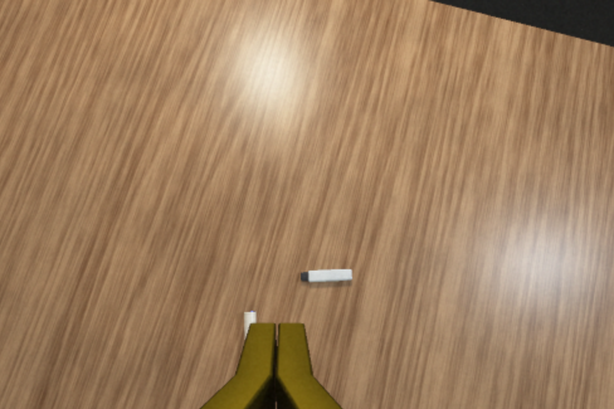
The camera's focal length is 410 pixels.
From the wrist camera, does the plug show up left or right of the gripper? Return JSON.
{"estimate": "right"}
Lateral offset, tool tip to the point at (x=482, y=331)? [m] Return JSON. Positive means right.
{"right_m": 0.172}
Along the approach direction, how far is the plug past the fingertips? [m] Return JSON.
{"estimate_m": 0.211}
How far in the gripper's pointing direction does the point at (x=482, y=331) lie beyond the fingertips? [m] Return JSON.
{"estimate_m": 0.189}
